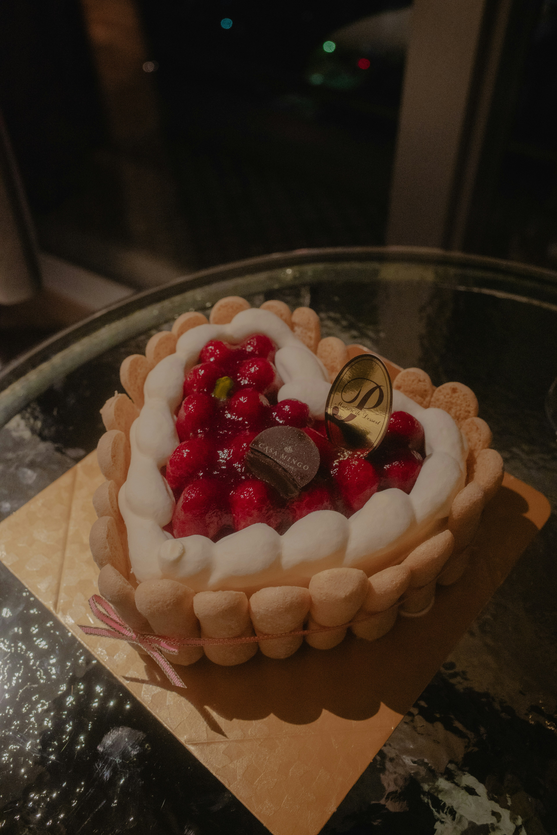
How much distance separates the camera from the pink ribbon bow?
[A] 173 millimetres
[B] 375 millimetres
[B]
Along the viewing direction, how far away is the heart-shaped cake?
[A] 1378 millimetres
[B] 380 millimetres
[C] 199 millimetres
[D] 723 millimetres
[B]
how far is the heart-shaped cake at (277,488) from the pink ribbon bow at (134,637) in real life
[A] 88 millimetres
[B] 171 millimetres
[A]
how far is it the raspberry at (356,481) to the ladyfinger biscuit at (425,572)
[A] 24 millimetres
[B] 49 millimetres
[B]
How far is the raspberry at (356,481) from me, looking through this camera?
[A] 838 millimetres
[B] 389 millimetres
[C] 1809 millimetres
[B]
If I'm looking through this camera, how far away is the ladyfinger biscuit at (425,572)?
[A] 371 millimetres
[B] 153 millimetres
[C] 238 millimetres
[A]
For this image, is the spot at pixel (233,681) less than 700 millimetres away from the camera?
[A] No
[B] Yes
[B]
